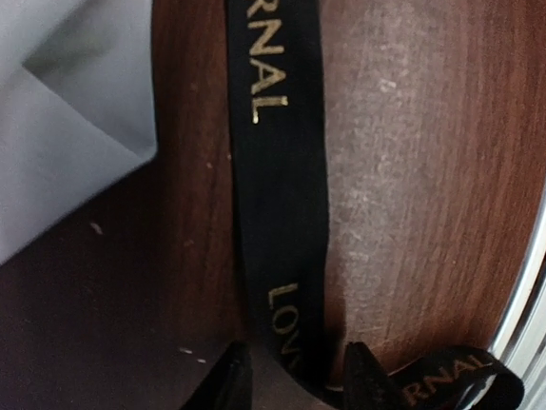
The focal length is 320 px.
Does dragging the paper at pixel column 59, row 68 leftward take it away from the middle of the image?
yes
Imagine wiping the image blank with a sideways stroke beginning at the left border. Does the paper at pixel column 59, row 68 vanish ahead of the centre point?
yes
